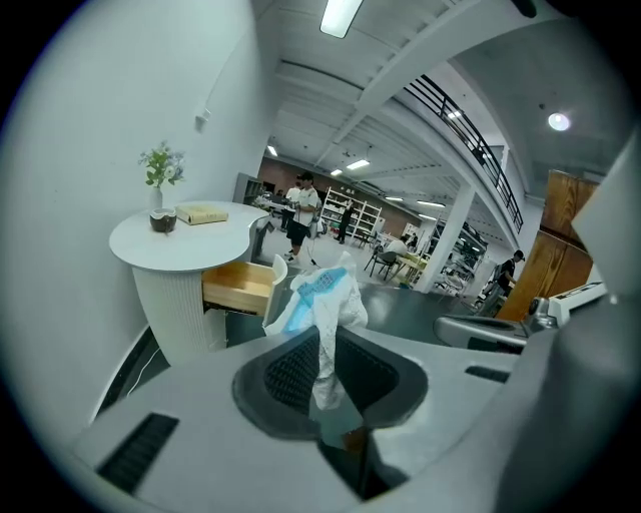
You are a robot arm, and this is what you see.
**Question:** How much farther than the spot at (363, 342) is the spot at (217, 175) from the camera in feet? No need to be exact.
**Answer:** The spot at (217, 175) sits 3 feet further back.

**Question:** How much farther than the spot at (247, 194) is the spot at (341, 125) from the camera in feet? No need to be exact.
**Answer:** The spot at (341, 125) sits 2 feet further back.

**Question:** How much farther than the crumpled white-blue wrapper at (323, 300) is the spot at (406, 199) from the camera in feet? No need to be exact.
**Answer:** The spot at (406, 199) sits 15 feet further back.

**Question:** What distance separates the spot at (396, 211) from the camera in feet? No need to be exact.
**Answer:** Depth: 17 feet.

